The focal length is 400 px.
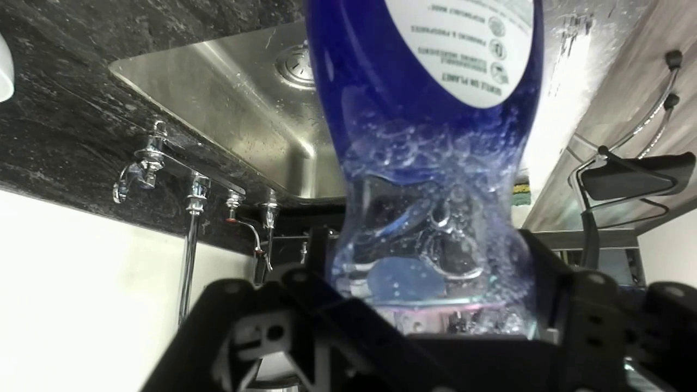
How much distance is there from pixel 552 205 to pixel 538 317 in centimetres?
469.0

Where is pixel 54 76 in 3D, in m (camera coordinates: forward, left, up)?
(0.395, 0.290, 0.120)

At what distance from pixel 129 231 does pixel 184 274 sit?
0.331ft

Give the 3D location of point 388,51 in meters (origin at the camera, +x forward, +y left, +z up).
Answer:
(0.156, -0.016, 0.057)

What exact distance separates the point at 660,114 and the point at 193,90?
2584 mm

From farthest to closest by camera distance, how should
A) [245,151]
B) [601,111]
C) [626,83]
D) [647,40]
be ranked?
[601,111]
[626,83]
[647,40]
[245,151]

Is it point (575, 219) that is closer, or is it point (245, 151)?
point (245, 151)

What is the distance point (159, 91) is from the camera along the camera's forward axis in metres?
0.470

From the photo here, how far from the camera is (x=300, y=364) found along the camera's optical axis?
11.2 centimetres

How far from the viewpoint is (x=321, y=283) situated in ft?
0.381

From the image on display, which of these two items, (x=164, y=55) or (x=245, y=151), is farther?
(x=245, y=151)

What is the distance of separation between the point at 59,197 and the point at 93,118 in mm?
102

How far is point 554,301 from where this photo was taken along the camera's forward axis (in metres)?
0.131

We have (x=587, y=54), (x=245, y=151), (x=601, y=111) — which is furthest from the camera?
(x=601, y=111)

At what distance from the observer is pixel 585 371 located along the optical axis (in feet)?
0.247

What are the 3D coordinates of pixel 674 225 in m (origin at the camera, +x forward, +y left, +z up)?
(4.245, -3.460, -0.287)

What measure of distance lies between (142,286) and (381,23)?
1.904ft

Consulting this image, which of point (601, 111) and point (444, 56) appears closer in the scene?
point (444, 56)

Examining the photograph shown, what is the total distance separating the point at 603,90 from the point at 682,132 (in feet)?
3.534

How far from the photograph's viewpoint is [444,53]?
0.514 feet

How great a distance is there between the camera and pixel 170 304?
2.122 ft

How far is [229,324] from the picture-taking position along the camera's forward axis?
3.82 inches

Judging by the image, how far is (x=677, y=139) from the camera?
2720 mm
